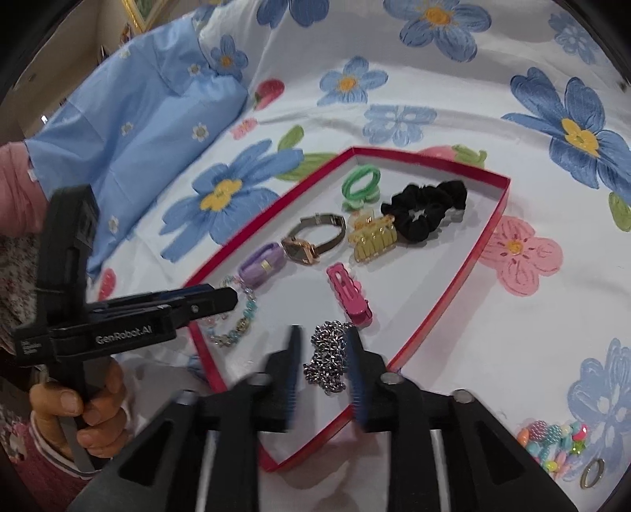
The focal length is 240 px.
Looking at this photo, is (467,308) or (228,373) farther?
(228,373)

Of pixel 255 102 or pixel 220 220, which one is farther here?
pixel 255 102

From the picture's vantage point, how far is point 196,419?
0.060 metres

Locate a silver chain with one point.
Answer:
(329,360)

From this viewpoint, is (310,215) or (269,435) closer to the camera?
(269,435)

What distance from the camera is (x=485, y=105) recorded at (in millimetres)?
242

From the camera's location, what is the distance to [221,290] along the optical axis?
0.165 meters

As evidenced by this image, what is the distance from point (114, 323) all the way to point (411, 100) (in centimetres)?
44.5

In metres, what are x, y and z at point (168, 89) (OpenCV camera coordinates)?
(-0.481, -0.572, 0.492)

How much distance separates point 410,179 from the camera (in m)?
0.247

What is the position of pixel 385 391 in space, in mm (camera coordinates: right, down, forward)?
(22, 42, 74)

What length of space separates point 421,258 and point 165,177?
1.935 feet

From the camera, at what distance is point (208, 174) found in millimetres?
436

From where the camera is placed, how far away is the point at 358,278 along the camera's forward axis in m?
0.192

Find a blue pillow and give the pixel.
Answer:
(130, 130)

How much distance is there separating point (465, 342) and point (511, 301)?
4.8 centimetres

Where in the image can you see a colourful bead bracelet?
(552, 445)

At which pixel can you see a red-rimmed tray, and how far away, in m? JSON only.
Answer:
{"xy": [489, 224], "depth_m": 0.144}

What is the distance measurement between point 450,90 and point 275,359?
0.437 m

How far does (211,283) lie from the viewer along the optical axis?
248mm

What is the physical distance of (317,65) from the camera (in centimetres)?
37.9

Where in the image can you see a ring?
(592, 475)
